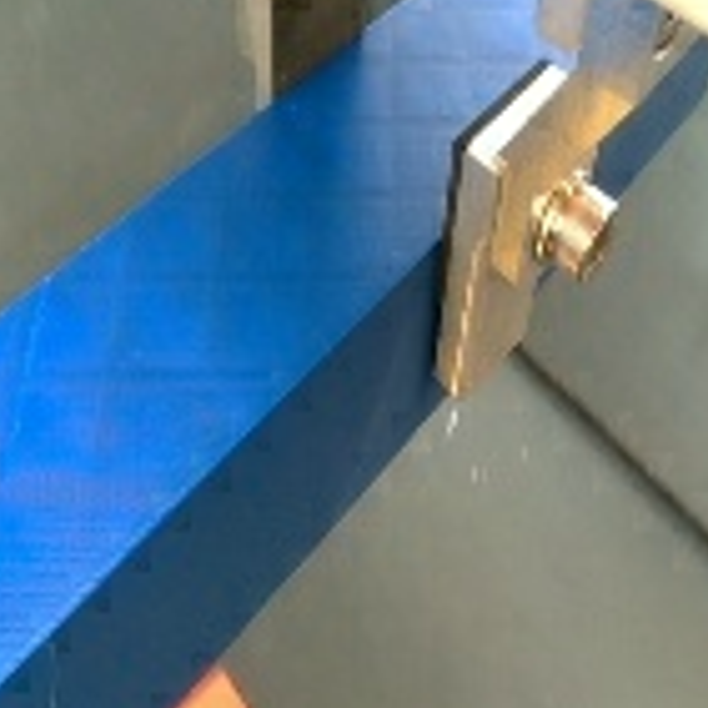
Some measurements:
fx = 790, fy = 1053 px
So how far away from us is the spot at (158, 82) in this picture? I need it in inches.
about 18.2 in
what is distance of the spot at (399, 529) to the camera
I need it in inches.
about 16.6 in
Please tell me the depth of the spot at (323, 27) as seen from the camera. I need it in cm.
about 15.9 cm
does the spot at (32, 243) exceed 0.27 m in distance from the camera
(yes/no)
yes
